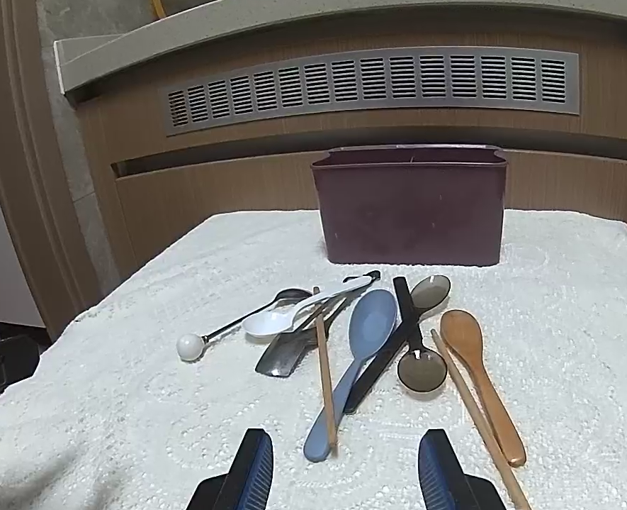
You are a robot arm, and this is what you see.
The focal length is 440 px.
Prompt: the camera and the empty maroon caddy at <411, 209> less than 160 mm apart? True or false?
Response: False.

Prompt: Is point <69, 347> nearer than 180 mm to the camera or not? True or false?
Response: False.

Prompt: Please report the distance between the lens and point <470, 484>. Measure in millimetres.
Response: Roughly 82 mm.

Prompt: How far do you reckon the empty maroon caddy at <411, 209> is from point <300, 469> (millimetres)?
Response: Roughly 266 mm.

